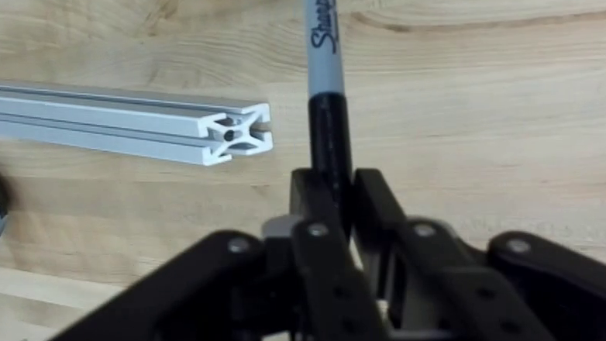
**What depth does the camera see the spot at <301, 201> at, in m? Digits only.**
0.152

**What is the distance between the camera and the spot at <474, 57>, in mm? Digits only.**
339

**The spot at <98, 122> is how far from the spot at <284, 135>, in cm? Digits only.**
14.5

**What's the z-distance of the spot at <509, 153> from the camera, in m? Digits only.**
0.360

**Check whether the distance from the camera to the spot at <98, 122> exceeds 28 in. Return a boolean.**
False

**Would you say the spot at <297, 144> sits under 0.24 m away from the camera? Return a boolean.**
False

